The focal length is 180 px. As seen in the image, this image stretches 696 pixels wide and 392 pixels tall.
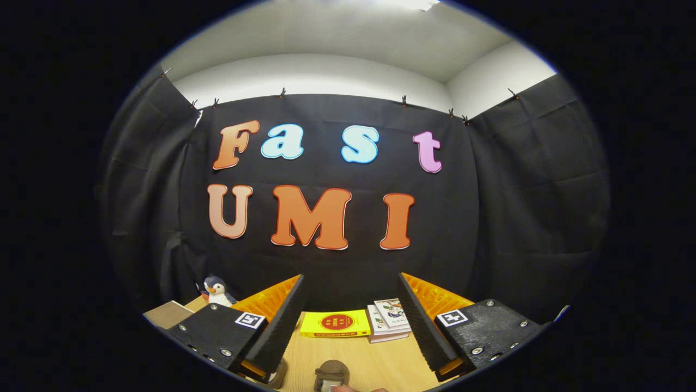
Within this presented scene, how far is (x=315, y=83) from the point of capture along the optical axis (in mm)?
1368

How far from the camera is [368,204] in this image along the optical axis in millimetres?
855

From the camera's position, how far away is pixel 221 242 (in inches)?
29.14

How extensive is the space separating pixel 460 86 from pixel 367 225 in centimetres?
247.0

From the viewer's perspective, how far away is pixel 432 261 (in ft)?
2.865

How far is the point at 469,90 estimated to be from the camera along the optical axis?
1.427 m

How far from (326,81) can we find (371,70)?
0.653 m

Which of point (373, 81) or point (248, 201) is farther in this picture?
point (373, 81)

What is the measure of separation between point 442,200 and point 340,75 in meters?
1.768

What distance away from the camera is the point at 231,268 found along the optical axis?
2.374 ft

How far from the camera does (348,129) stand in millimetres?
909

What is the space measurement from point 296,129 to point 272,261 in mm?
795

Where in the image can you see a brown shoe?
[331,374]

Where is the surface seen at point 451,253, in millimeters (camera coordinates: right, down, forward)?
(571, 342, 899)

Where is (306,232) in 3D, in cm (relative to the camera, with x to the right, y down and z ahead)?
(-21.8, 15.3, 79.1)

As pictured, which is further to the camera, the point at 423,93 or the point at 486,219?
the point at 423,93

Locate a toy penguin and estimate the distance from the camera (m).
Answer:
(216,291), 0.458 m

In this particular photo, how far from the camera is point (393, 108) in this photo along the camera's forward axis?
1.001 m

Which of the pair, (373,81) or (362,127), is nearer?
(362,127)
